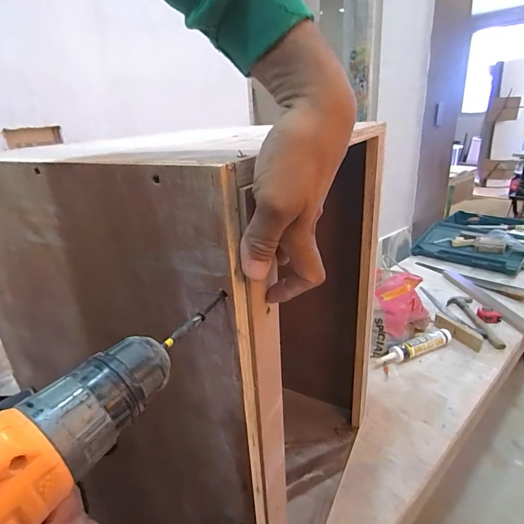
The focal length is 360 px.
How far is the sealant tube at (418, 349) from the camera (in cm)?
111.3
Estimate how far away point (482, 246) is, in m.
1.67
